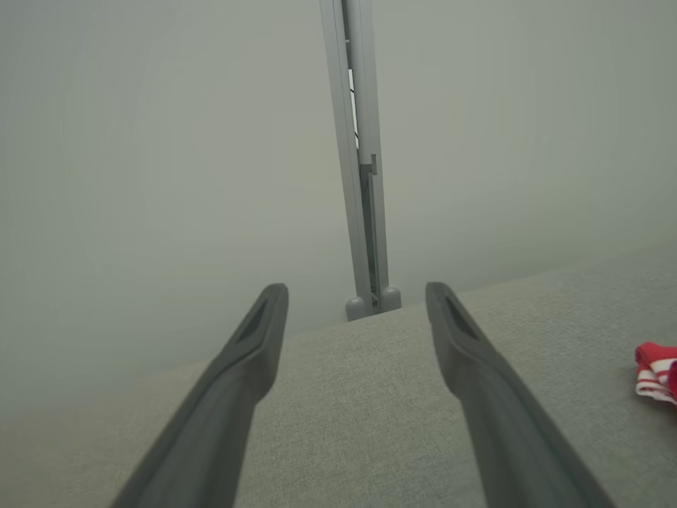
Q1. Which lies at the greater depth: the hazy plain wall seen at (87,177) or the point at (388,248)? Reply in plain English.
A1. Of the hazy plain wall seen at (87,177) and the point at (388,248), the more remote from the camera is the point at (388,248).

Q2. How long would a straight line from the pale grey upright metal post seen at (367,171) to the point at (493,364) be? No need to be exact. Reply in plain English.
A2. The actual distance between the pale grey upright metal post seen at (367,171) and the point at (493,364) is close to 58 cm.

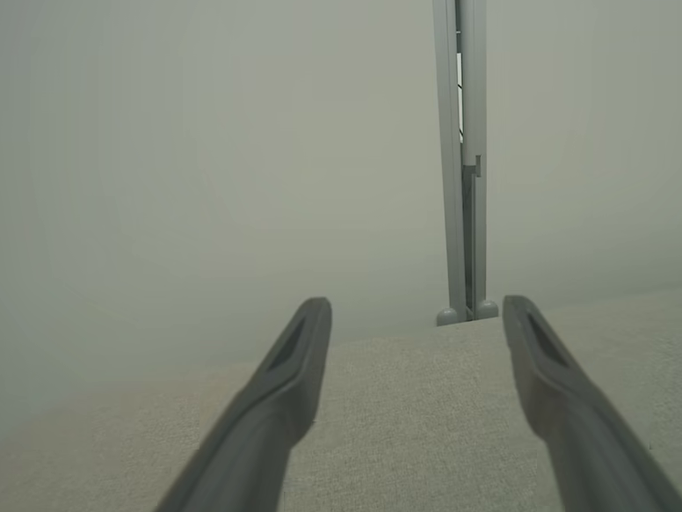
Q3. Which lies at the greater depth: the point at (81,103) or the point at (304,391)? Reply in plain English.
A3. Of the point at (81,103) and the point at (304,391), the more remote from the camera is the point at (81,103).

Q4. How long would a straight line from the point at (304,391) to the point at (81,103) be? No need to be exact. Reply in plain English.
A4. The actual distance between the point at (304,391) and the point at (81,103) is close to 73 cm.

